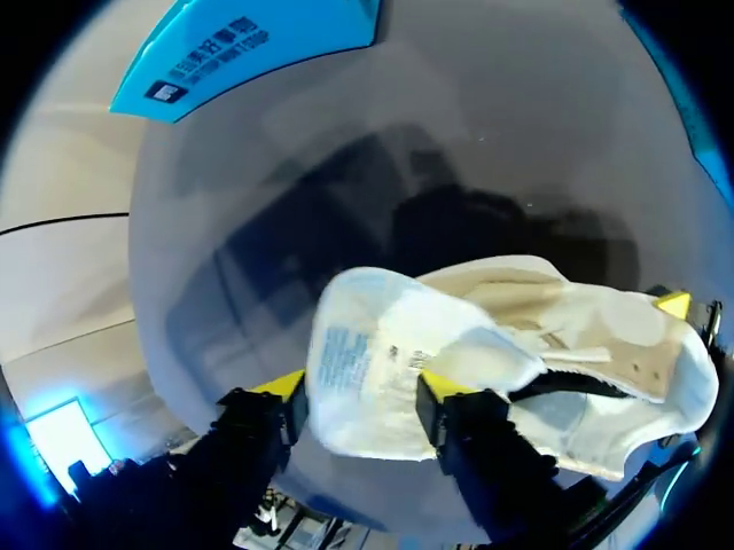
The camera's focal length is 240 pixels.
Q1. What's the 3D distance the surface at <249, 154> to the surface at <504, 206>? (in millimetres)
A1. Around 230 mm

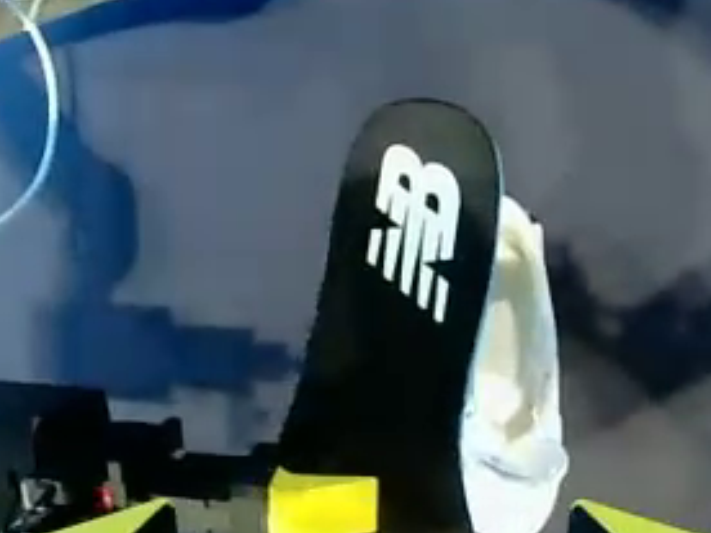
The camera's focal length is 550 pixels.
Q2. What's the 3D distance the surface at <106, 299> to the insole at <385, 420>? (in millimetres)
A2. Around 444 mm

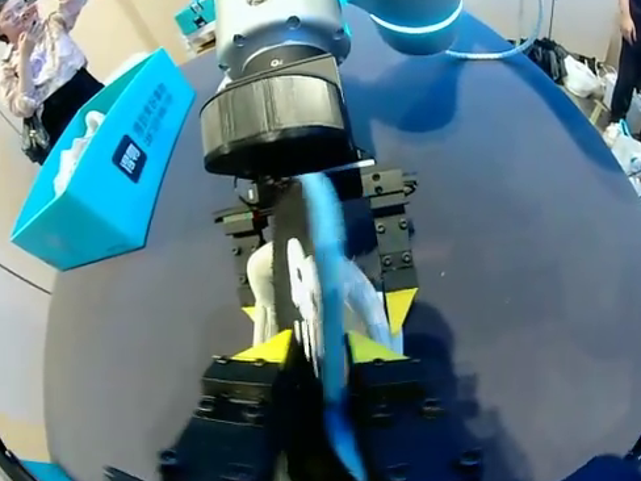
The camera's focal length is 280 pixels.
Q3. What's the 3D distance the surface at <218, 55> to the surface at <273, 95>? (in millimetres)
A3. Around 99 mm

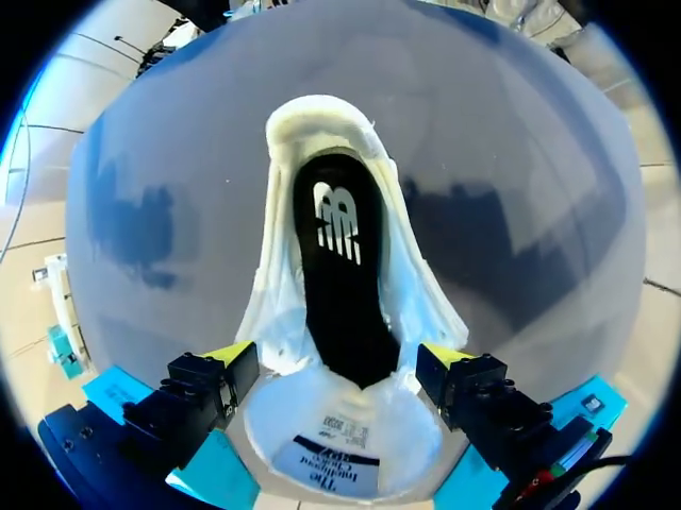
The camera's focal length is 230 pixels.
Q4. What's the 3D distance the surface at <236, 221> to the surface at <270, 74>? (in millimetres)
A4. Around 174 mm

